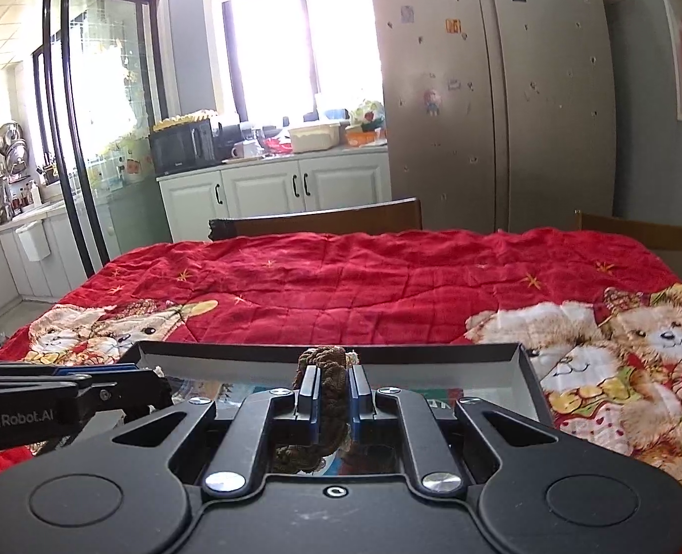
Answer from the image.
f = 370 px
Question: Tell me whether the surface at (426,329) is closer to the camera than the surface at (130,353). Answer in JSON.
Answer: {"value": false}

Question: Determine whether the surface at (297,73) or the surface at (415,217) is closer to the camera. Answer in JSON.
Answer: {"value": "surface at (415,217)"}

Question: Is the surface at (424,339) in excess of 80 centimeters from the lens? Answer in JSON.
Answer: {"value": false}

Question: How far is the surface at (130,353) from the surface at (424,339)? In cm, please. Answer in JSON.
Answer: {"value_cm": 26.4}

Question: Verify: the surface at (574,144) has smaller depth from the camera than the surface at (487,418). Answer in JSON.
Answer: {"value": false}

